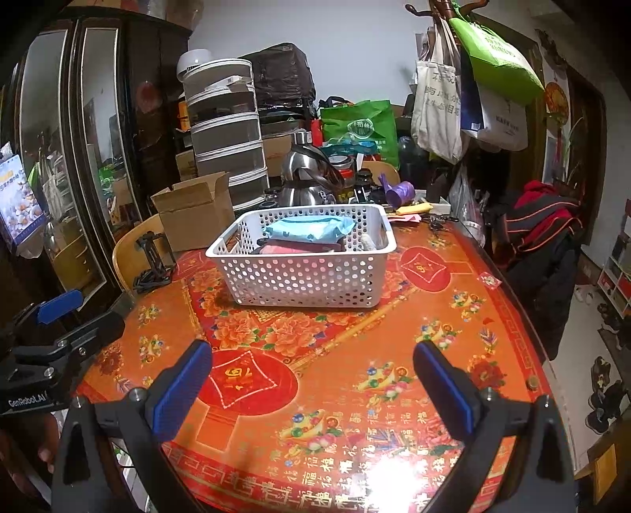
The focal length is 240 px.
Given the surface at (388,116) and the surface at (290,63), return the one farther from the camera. The surface at (388,116) sits farther back.
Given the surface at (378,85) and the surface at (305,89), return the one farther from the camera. The surface at (378,85) sits farther back.
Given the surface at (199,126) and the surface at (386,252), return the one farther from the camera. The surface at (199,126) sits farther back.
